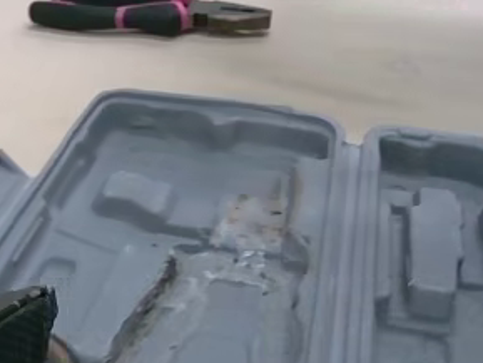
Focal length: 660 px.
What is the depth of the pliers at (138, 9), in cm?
42.2
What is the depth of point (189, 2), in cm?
42.8
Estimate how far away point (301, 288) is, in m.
0.233
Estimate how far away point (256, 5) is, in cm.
45.5
